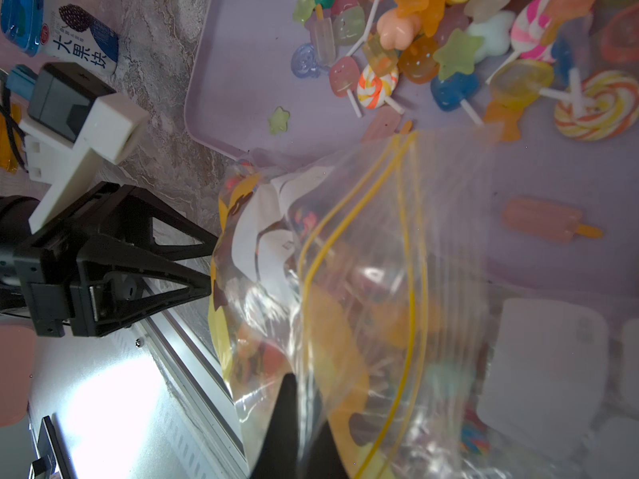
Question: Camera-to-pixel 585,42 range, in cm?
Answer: approx. 11.8 cm

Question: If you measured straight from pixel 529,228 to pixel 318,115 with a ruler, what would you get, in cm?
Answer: approx. 14.3 cm

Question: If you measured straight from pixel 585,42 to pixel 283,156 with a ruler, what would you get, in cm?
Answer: approx. 16.9 cm

